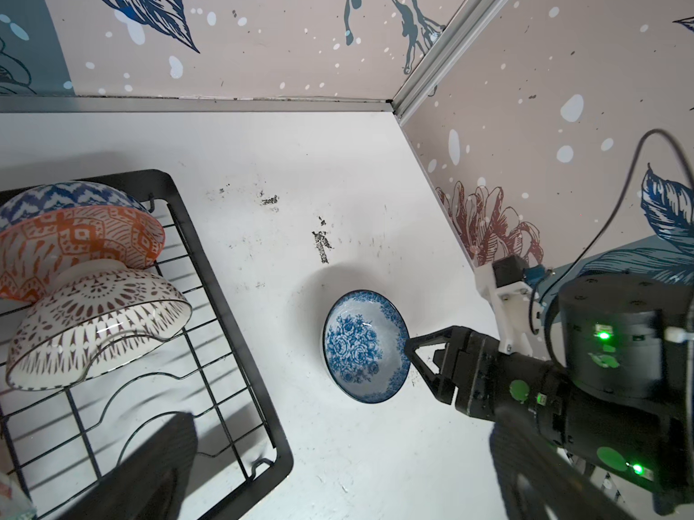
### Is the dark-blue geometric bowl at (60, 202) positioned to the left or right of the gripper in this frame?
left

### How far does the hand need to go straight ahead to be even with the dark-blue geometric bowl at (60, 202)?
138 millimeters

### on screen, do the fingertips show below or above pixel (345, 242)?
below

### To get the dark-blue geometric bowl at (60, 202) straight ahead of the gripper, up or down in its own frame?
up

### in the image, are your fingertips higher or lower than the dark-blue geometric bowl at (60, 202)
lower

